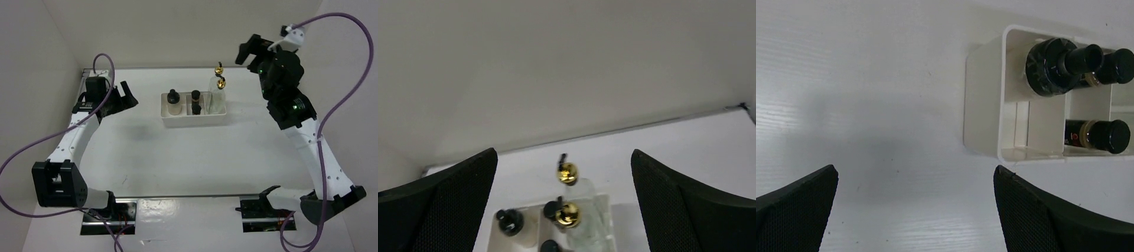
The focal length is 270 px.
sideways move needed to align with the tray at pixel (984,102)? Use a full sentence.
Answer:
The horizontal offset in the image from the tool tip to the tray at pixel (984,102) is 7.2 cm right.
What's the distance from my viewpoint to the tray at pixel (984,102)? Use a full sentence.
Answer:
As far as I can tell, the tray at pixel (984,102) is 30.4 cm from the camera.
